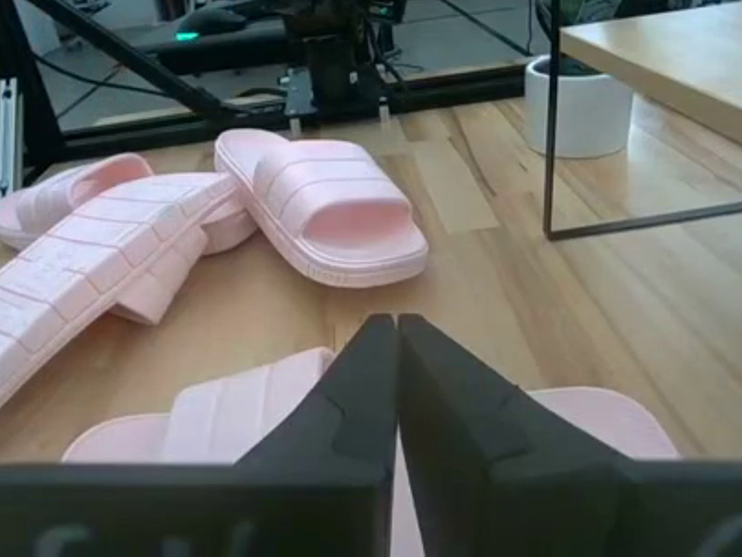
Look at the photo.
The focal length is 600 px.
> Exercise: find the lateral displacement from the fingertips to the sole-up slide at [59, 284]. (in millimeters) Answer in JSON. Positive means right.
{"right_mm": -178}
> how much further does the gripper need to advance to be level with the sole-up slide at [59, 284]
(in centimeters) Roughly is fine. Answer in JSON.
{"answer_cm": 22}
